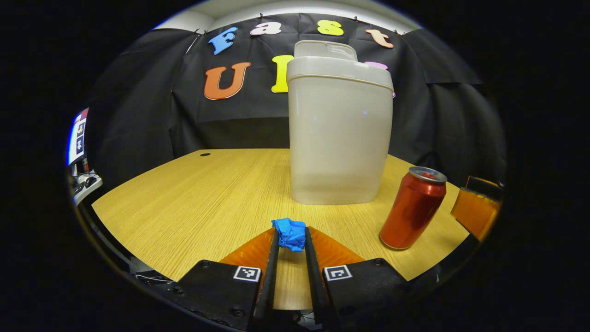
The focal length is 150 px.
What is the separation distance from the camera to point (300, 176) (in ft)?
0.81

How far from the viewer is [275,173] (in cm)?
42.3

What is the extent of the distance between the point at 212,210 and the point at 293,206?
15.2 cm

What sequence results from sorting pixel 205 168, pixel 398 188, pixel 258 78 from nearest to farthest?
pixel 398 188
pixel 205 168
pixel 258 78

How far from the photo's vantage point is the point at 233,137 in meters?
0.72

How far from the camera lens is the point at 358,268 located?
62 millimetres

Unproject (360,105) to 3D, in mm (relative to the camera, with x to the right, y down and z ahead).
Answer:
(98, -107, 182)

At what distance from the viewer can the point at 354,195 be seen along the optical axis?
0.835 feet

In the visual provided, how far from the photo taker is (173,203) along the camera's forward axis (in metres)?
0.23

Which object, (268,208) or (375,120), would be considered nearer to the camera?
(375,120)

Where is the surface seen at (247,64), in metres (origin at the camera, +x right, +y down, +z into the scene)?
(-0.262, -0.677, 0.598)

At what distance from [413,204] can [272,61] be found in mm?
900

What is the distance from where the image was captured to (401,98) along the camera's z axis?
58.3 cm

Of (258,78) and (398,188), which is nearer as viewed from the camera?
(398,188)

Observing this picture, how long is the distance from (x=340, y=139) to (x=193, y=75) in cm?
100.9

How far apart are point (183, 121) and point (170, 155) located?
0.26 metres

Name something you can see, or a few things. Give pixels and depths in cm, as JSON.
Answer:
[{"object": "wooden desk", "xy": [207, 193], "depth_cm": 28.5}, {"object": "red pop can", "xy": [411, 208], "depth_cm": 11.3}, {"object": "white garbage bin", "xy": [340, 133], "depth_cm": 20.4}, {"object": "blue crumpled paper", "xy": [290, 233], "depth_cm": 13.4}]

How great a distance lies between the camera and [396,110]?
62.7 centimetres
